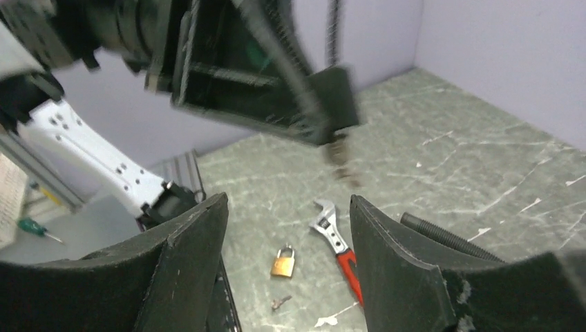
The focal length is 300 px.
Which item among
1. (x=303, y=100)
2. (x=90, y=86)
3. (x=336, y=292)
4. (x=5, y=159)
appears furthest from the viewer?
(x=5, y=159)

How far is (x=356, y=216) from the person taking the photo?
0.419ft

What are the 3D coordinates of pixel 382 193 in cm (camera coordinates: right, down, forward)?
(16.5, 5.6, 58.8)

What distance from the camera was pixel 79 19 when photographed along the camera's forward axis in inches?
8.65

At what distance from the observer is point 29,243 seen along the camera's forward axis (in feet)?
2.166

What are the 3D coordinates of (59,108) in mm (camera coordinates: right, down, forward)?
(-337, -78, 417)

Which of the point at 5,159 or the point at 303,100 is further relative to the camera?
the point at 5,159

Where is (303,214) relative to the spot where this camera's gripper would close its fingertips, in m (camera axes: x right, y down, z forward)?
(0.016, 0.079, 0.437)

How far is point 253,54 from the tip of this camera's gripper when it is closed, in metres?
0.078

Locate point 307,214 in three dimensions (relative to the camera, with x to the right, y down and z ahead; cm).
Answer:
(1.7, 9.7, 58.4)

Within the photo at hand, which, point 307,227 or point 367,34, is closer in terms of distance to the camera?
point 307,227

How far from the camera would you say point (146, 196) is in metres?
0.460

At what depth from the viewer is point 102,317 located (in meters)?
0.059

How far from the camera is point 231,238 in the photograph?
0.576 metres

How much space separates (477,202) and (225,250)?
46.8cm

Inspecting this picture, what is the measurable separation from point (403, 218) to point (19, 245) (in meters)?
0.821

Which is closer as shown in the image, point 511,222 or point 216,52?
point 216,52

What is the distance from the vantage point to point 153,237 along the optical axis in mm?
90

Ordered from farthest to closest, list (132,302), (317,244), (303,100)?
1. (317,244)
2. (303,100)
3. (132,302)

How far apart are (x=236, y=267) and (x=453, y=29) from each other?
2.477ft

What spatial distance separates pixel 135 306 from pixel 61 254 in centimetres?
73.7

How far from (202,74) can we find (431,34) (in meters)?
0.841

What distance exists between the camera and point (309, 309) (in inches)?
17.90

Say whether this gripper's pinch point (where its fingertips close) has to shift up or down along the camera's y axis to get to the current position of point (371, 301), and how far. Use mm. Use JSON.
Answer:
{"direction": "down", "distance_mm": 29}

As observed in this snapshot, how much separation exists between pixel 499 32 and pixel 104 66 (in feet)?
2.720

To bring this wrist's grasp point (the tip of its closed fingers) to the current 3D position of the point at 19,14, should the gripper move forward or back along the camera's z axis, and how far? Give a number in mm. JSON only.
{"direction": "forward", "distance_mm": 68}

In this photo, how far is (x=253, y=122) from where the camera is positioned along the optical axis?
0.155 metres
